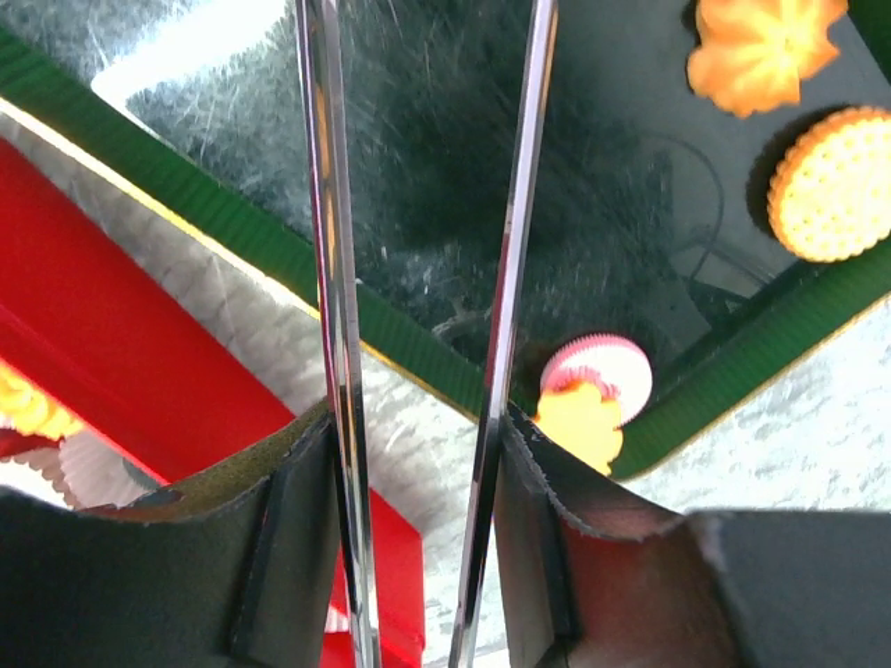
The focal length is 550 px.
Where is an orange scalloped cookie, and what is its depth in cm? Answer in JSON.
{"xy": [762, 48], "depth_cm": 15.2}
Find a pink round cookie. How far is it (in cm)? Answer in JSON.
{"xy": [604, 361], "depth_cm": 20.9}
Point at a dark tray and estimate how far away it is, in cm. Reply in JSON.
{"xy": [655, 249], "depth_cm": 19.5}
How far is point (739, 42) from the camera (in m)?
0.153
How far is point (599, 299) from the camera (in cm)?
20.4
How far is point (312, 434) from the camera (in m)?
0.107
